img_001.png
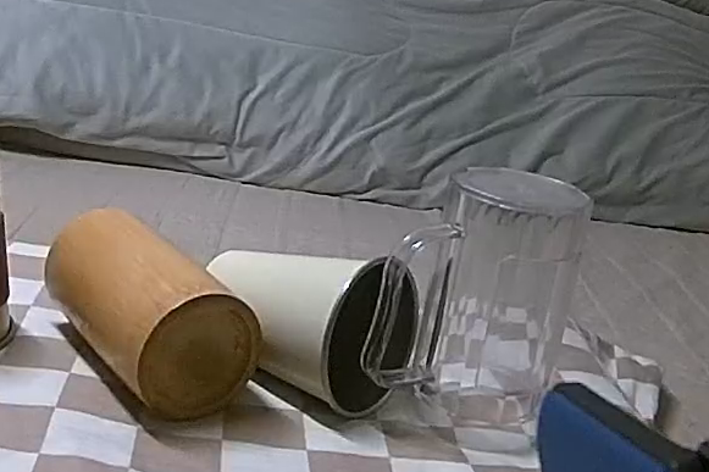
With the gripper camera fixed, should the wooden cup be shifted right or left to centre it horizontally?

Right.

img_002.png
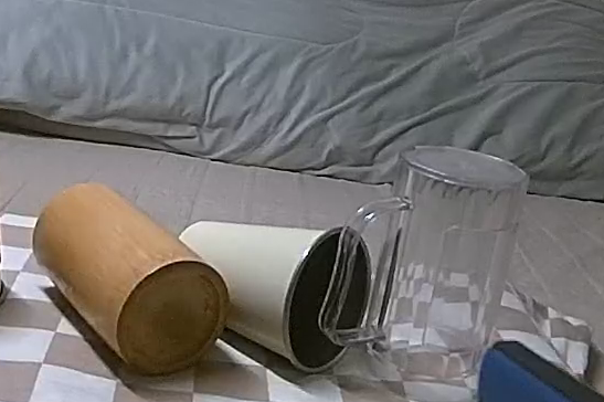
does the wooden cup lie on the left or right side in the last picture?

Left.

